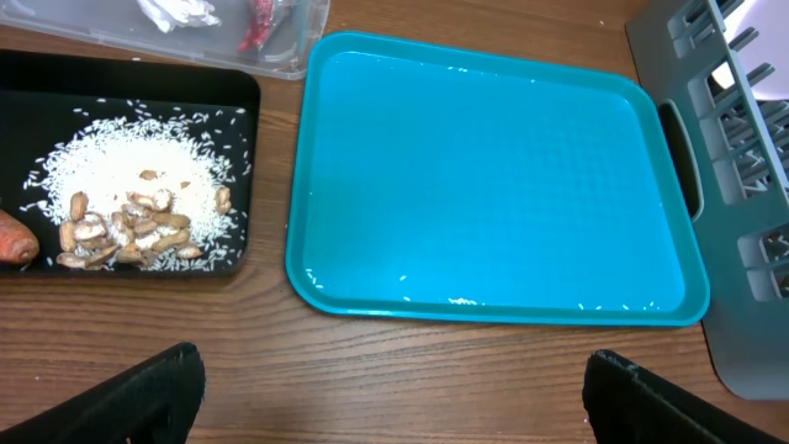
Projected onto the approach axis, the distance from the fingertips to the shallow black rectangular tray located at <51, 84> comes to 30cm.
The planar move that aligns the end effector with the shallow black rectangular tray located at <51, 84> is 30cm to the left and 3cm up.
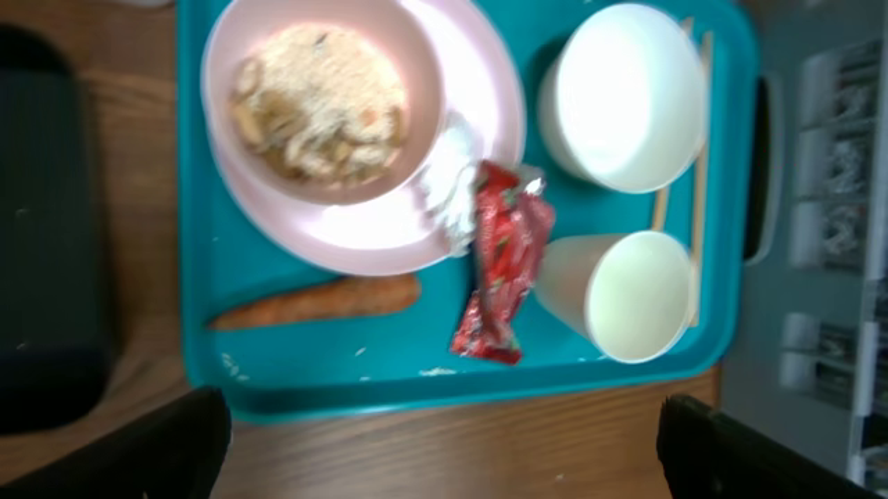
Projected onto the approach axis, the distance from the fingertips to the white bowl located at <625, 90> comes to 28cm.
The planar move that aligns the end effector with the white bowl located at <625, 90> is 13cm to the right and 3cm up.
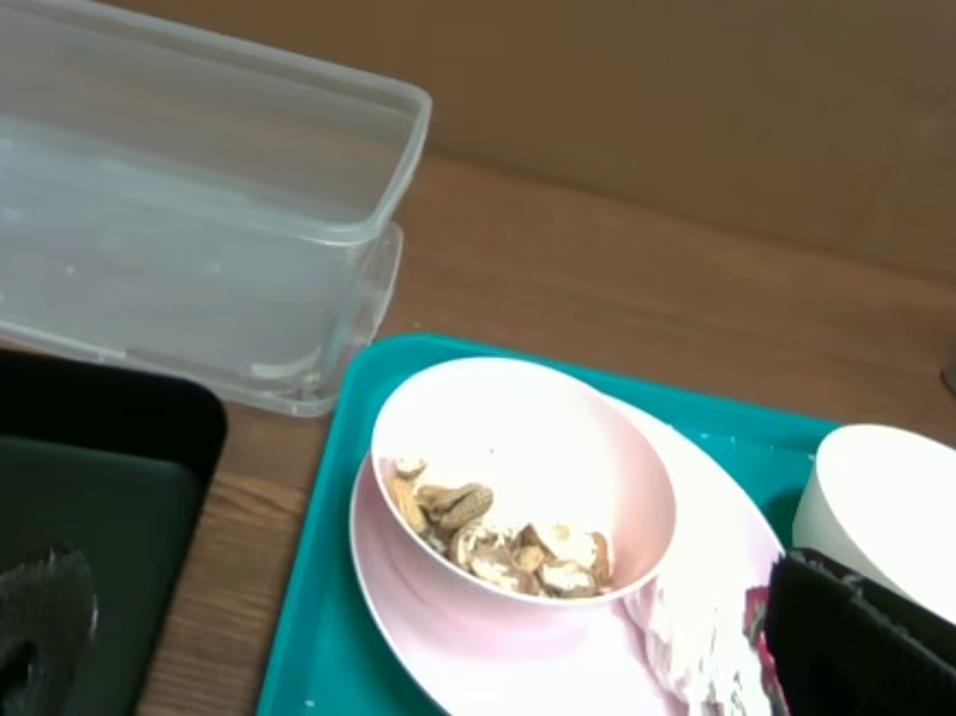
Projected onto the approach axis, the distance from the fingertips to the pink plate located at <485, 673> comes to 10cm.
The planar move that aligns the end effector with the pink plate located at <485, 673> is 2cm to the right and 14cm down.
